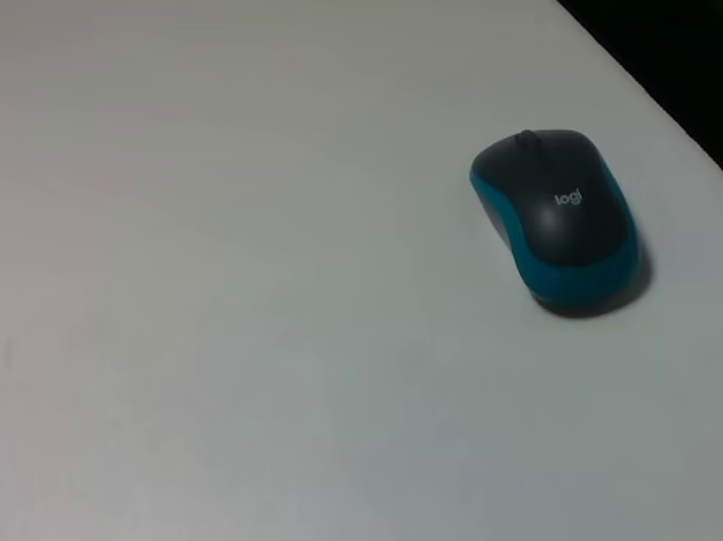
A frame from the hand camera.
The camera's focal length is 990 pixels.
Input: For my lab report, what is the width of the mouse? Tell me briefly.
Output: Approximately 2.1 inches.
